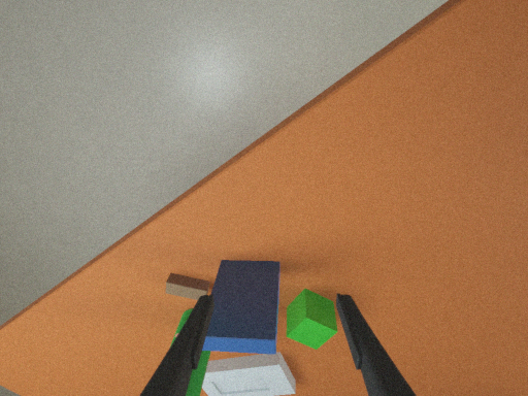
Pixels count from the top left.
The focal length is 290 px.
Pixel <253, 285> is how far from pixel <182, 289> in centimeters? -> ~11 cm.
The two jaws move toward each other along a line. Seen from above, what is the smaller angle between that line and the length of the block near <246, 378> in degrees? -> ~18 deg.
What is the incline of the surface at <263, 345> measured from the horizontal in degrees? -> ~1 deg.
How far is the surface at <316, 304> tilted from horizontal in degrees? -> ~90 deg.
